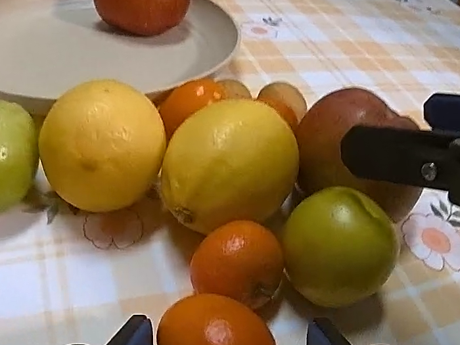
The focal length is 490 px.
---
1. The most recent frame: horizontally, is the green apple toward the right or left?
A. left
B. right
B
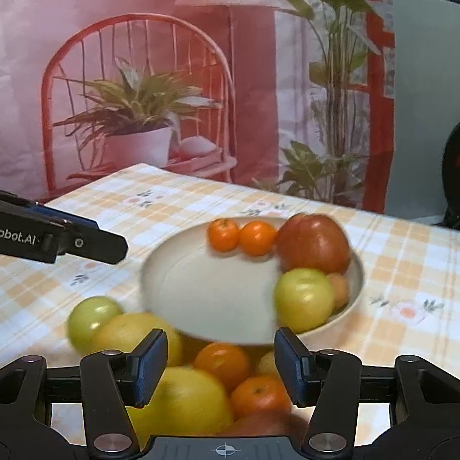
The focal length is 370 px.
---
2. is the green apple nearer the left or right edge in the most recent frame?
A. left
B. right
B
